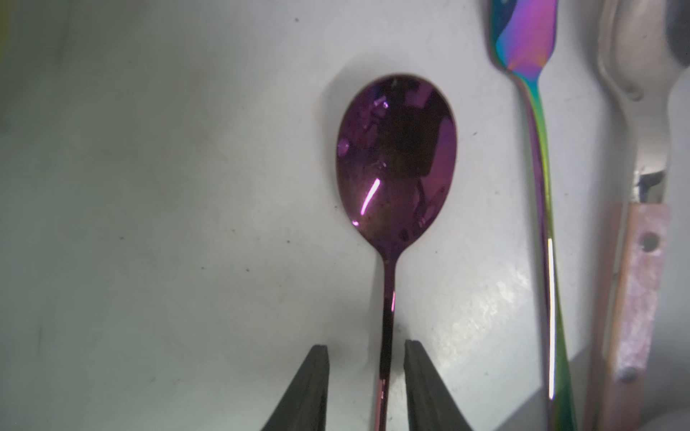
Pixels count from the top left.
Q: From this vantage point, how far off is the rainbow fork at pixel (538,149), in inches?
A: 3.3 in
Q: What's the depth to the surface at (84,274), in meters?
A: 0.096 m
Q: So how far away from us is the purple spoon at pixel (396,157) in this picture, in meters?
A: 0.083 m
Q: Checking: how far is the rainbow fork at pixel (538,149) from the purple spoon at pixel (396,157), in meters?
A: 0.049 m
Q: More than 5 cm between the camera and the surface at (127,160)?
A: yes
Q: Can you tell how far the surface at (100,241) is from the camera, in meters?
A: 0.094 m
